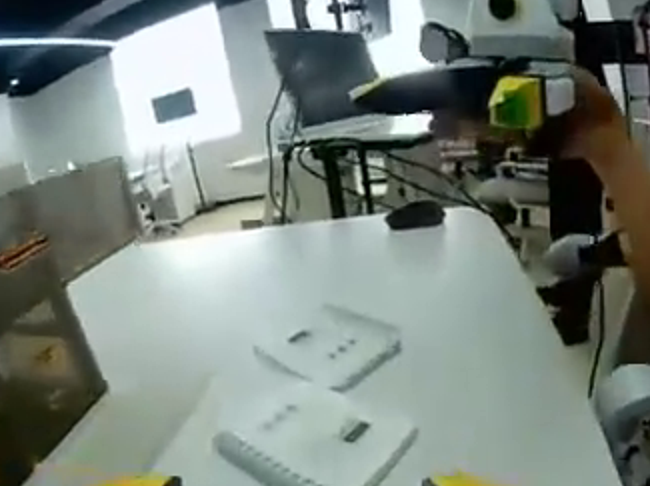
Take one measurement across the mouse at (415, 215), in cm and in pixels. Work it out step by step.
Real span ~ 9.0 cm
Opposite edges: (386, 219), (442, 212)
Span in pixels = sqrt((442 - 386)**2 + (219 - 212)**2) = 56 px
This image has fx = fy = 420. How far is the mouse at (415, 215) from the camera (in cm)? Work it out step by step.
Depth = focal length * real span / span in pixels = 420 * 9.0 / 56 = 67.5 cm
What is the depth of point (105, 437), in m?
0.30
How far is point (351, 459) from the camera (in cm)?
23.8
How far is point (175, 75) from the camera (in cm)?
440.7
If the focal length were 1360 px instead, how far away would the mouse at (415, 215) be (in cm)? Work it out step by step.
Depth = focal length * real span / span in pixels = 1360 * 9.0 / 56 = 218.6 cm
